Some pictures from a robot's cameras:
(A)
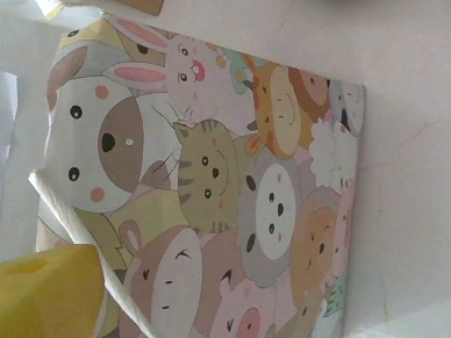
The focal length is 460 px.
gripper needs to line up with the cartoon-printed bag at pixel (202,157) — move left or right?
left
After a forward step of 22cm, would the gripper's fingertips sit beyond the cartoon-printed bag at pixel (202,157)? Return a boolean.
true
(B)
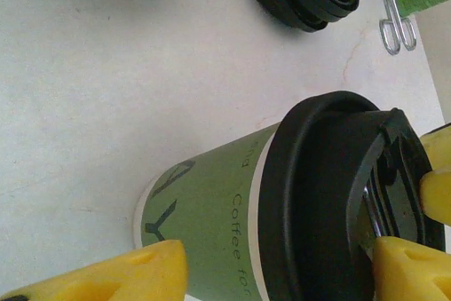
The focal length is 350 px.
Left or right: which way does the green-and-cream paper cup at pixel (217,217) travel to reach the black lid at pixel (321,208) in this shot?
right
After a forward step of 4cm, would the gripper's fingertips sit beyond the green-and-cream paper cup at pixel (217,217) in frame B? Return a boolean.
true
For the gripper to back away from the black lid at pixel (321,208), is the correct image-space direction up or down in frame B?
down
